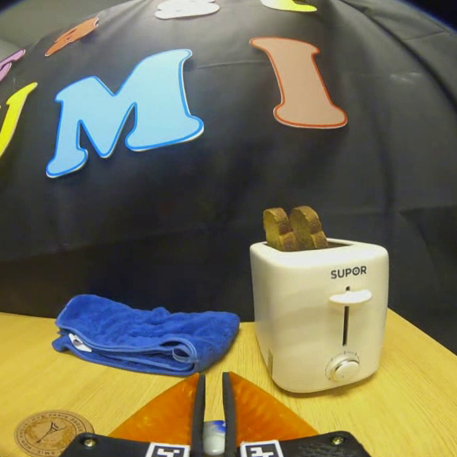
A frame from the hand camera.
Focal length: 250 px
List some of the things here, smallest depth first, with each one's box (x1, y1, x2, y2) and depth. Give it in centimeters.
white toaster: [250, 239, 389, 393]; 19.3 cm
toasted bread slice: [263, 208, 299, 252]; 27.4 cm
toasted bread slice: [290, 205, 328, 250]; 27.9 cm
blue letter M: [46, 49, 204, 178]; 38.2 cm
blue towel: [53, 295, 240, 376]; 39.2 cm

